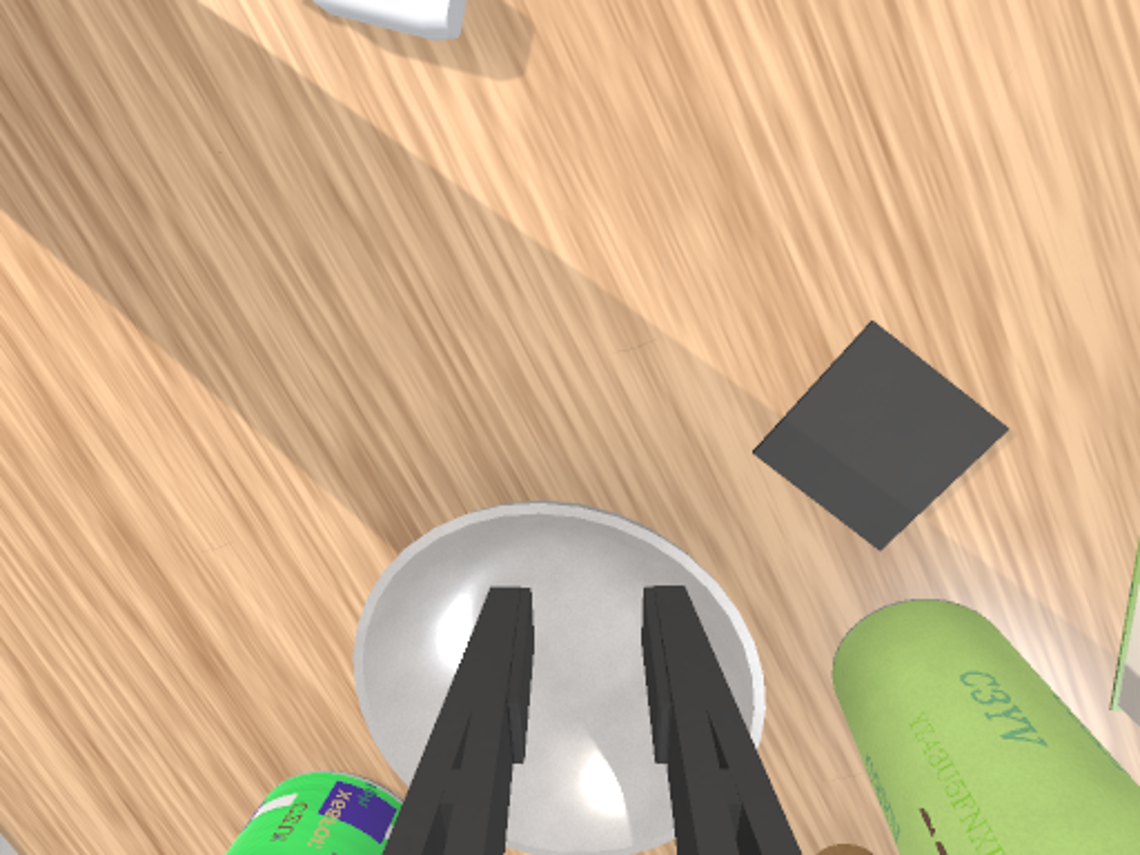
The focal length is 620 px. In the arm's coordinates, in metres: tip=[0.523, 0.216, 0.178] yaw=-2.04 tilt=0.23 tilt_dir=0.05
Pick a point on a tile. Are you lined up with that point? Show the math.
Tile: pixel (878, 437)
Spot straight below the gripper: (625, 417)
Gap right in the picture ≈ 0.072 m
Gap up in the picture ≈ -0.004 m
Picture right, in the arm's axes = (cos(yaw), sin(yaw)) = (cos(-2.04), sin(-2.04)) = (-0.452, -0.892)
Picture up, in the arm's axes = (-sin(yaw), cos(yaw)) = (0.892, -0.452)
Move = gap right · picture right + gap up · picture up = 0.072 · (-0.452, -0.892) + (-0.004) · (0.892, -0.452) = (-0.036, -0.062) m
New position = tip + move = (0.523, 0.216) + (-0.036, -0.062) = (0.487, 0.154) m
Length of the move = √((-0.036)² + (-0.062)²) = 0.072 m
Lined up (within 0.02 m)? 0.072 ≥ 0.02, so no
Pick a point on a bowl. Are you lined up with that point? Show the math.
Bowl: pixel (577, 664)
Spot straight below the gripper: (625, 417)
Gap right in the picture ≈ -0.016 m
Gap up in the picture ≈ -0.086 m
Picture right, in the arm's axes = (cos(yaw), sin(yaw)) = (cos(-2.04), sin(-2.04)) = (-0.452, -0.892)
Picture up, in the arm's axes = (-sin(yaw), cos(yaw)) = (0.892, -0.452)
Move = gap right · picture right + gap up · picture up = -0.016 · (-0.452, -0.892) + (-0.086) · (0.892, -0.452) = (-0.069, 0.053) m
New position = tip + move = (0.523, 0.216) + (-0.069, 0.053) = (0.454, 0.269) m
Length of the move = √((-0.069)² + 0.053²) = 0.087 m
Lined up (within 0.02 m)? 0.087 ≥ 0.02, so no
